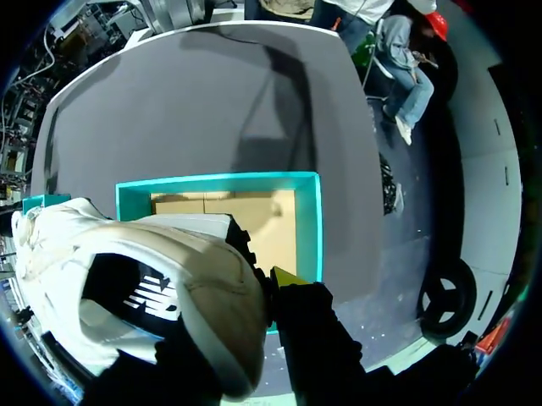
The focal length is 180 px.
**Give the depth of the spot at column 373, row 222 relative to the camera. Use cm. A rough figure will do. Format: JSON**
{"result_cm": 45}

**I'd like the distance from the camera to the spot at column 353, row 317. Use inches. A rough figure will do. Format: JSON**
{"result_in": 51}

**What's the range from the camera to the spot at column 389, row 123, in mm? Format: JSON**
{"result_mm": 1372}

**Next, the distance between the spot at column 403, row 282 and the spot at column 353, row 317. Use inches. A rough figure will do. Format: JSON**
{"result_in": 28}

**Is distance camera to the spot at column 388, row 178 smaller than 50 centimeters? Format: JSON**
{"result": false}

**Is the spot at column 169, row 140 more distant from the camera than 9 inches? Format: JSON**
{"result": true}

